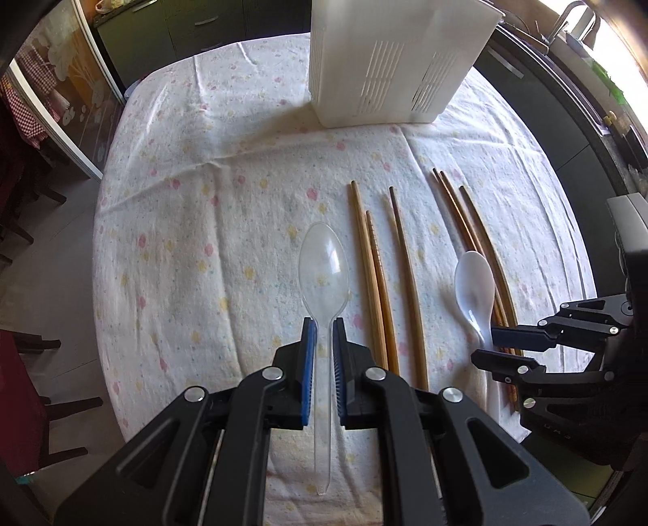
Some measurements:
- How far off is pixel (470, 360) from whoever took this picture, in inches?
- ~6.4 in
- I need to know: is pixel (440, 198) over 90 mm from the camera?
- Yes
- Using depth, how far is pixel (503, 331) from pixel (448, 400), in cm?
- ~13.3 cm
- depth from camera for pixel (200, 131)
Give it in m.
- ~0.195 m
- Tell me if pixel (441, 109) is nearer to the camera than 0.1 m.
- No
